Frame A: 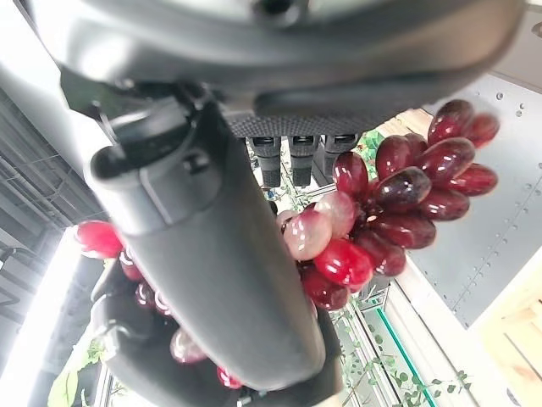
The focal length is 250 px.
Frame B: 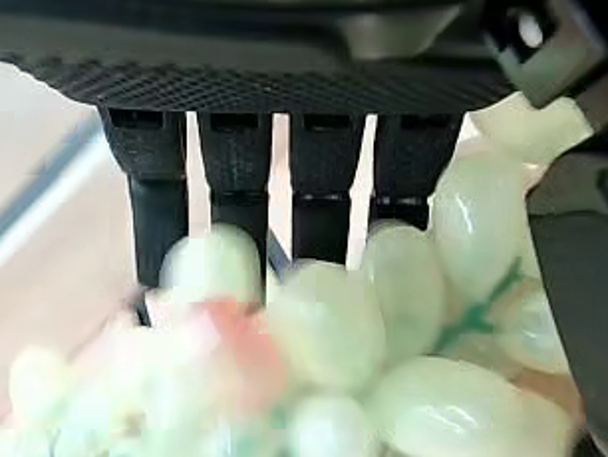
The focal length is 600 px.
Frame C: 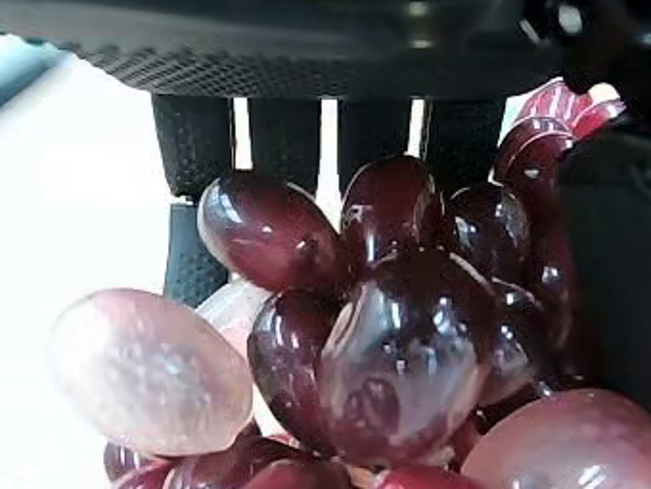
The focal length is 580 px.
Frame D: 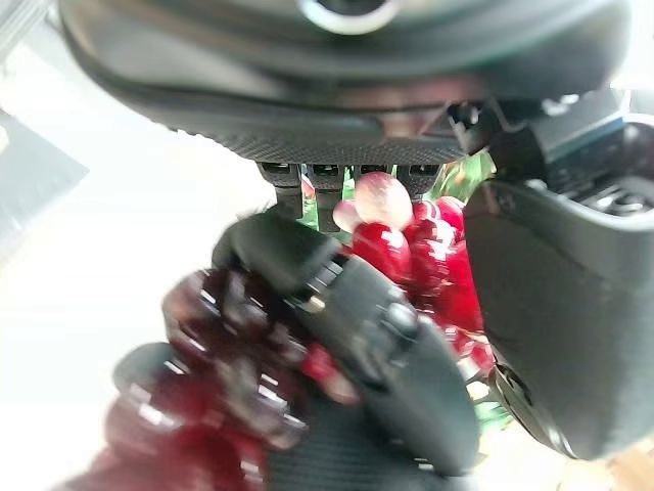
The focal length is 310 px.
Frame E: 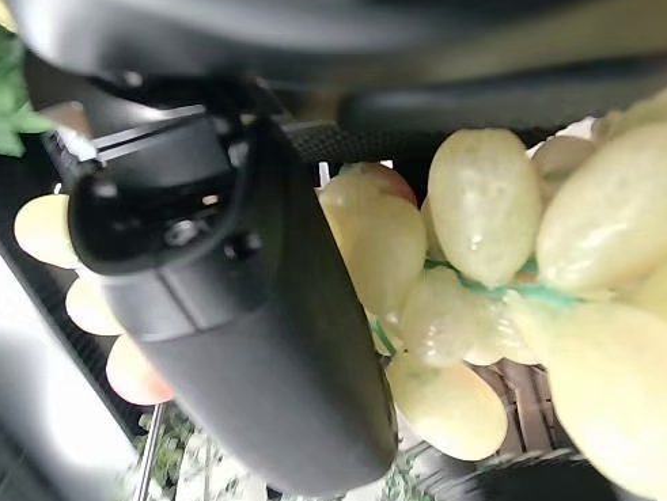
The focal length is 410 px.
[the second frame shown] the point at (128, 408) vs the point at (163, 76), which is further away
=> The point at (128, 408).
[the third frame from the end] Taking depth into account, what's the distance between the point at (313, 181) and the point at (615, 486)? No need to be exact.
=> Approximately 73 millimeters.
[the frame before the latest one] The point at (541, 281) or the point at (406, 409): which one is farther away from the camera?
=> The point at (406, 409).
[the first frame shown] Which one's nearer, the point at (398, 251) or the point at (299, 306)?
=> The point at (299, 306).
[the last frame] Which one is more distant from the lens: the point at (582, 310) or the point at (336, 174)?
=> The point at (336, 174).
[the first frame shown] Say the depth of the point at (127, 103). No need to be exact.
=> Approximately 49 millimeters.
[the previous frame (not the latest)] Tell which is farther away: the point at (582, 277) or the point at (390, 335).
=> The point at (390, 335).
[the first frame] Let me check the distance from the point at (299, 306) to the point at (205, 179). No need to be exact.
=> Approximately 46 millimeters.
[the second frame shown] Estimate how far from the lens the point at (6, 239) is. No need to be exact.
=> Approximately 243 millimeters.
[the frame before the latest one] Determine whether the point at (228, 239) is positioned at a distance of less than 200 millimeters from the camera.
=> Yes.
